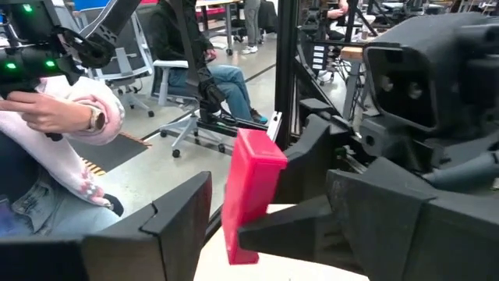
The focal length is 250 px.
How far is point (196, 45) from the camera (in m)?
0.70
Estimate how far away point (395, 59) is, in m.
0.13
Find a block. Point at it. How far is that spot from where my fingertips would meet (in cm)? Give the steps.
Where the fingertips would meet: pixel (273, 183), depth ≈ 10.9 cm
Block: pixel (249, 194), depth ≈ 11.7 cm
Ahead = object depth - fingertip depth = 11.7 - 10.9 = 0.8 cm
Right of the fingertips ≈ -1.0 cm
Down from the fingertips ≈ 0.7 cm
Distance = √(ahead² + right² + down²) = √(0.8² + (-1.0)² + 0.7²) = 1.5 cm
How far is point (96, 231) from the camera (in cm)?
75.8
